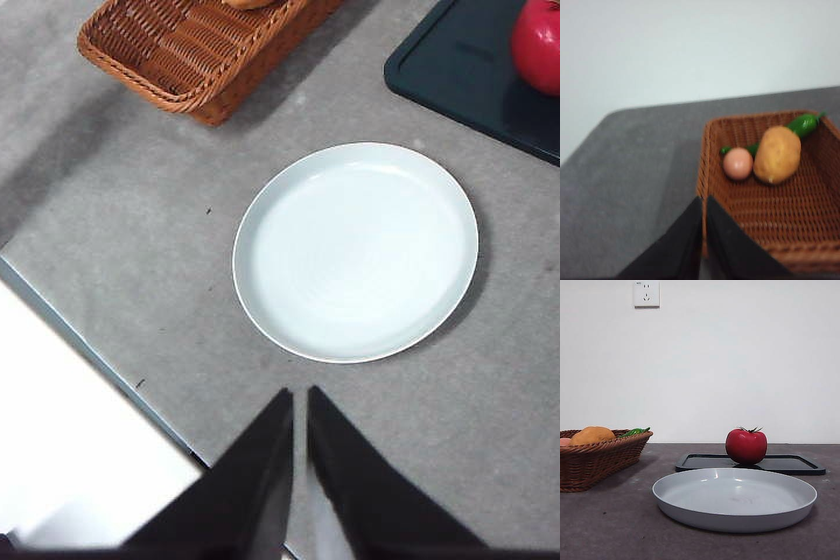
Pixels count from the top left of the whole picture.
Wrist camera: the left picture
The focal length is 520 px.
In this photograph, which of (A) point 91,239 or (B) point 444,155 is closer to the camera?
(B) point 444,155

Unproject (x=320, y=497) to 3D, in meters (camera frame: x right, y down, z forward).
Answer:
(0.008, 0.042, 0.103)

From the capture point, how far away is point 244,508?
0.245ft

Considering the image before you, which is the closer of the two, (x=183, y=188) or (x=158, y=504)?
(x=158, y=504)

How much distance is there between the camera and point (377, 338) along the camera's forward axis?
1.213ft

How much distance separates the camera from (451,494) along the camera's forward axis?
1.060 ft

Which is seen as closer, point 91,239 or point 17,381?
point 17,381

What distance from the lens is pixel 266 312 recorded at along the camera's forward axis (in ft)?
1.32

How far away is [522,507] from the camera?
309mm

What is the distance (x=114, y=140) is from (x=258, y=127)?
156 mm

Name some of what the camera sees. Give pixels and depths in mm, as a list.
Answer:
- round pale grey plate [355, 249]: 406 mm

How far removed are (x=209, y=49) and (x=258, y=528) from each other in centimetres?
54.8

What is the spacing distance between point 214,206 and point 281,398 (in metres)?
0.37

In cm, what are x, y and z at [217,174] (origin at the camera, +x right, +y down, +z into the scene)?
(-5.7, -9.7, 48.3)

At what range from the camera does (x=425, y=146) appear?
0.43 metres

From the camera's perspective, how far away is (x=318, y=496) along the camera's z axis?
0.350 feet

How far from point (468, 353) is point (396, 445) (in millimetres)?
79

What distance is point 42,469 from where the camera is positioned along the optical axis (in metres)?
0.41
